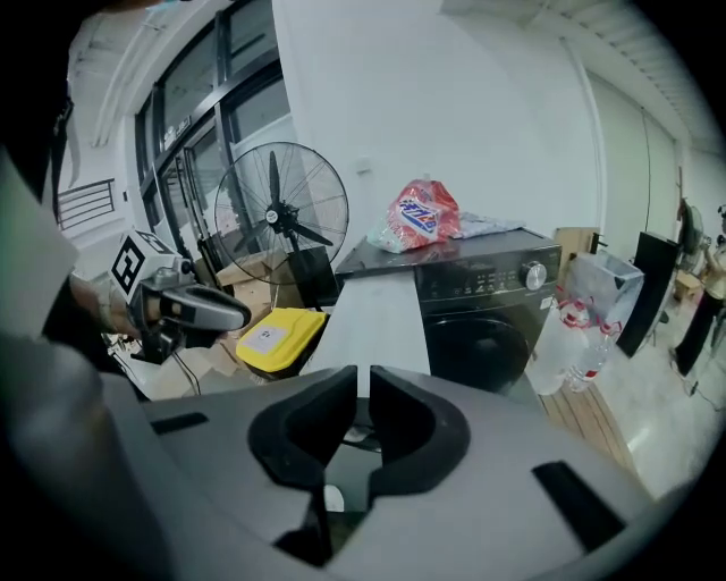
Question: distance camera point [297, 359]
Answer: 0.671 meters

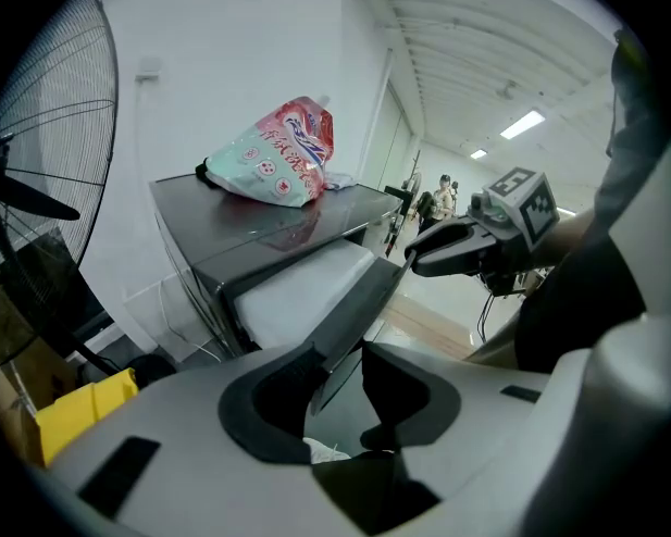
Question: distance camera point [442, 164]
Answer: 3.480 meters

